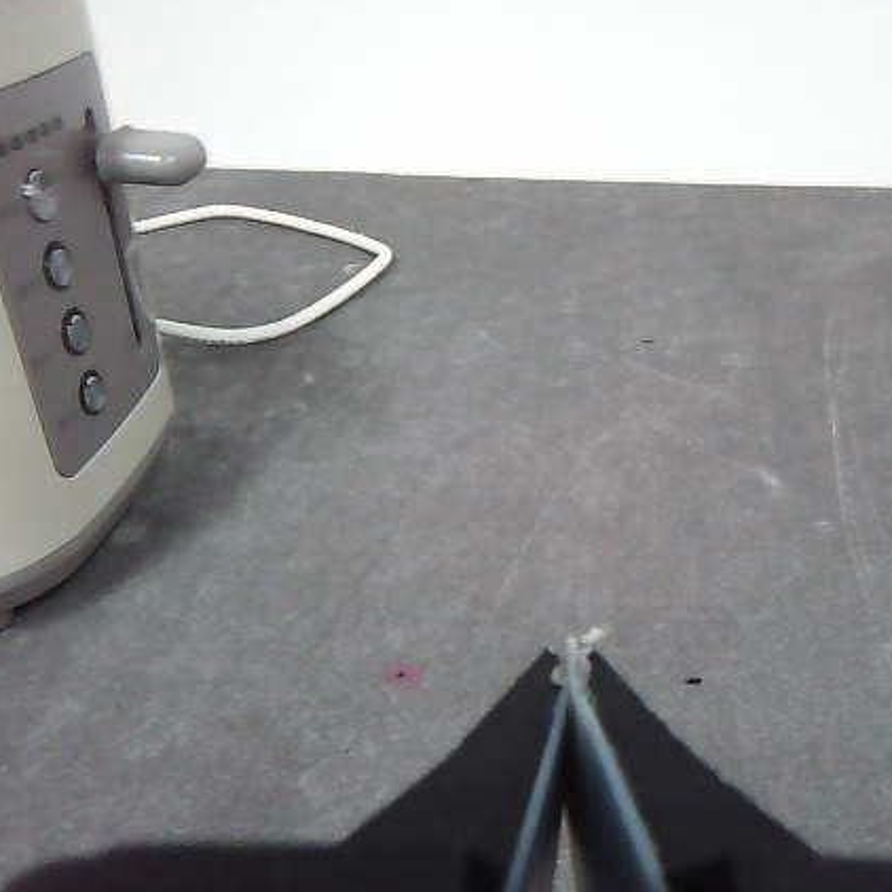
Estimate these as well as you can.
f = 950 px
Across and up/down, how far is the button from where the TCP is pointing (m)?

left 0.152, up 0.031

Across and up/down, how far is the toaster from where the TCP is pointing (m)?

left 0.156, up 0.015

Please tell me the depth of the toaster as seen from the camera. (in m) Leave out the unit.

0.260

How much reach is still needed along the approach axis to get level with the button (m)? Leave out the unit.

0.168

